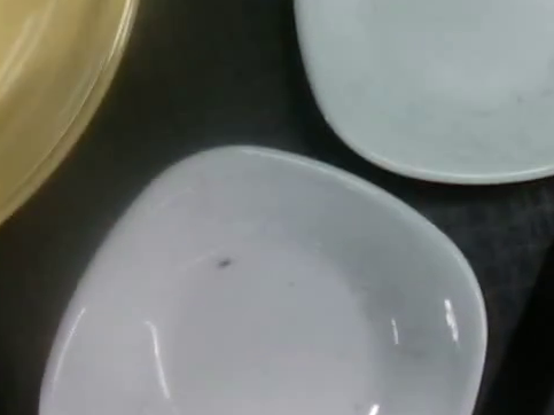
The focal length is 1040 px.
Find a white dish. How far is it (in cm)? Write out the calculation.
Position in the image: (268, 350)
Endpoints: (69, 310), (484, 310)
Apparent span = 484 - 69 = 415 px
Real span ≈ 12.8 cm
Depth = focal length × real span / apparent span = 1040 × 12.8 / 415 = 32.1 cm
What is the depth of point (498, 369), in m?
0.354
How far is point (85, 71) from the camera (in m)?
0.283
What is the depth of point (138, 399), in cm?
33.0
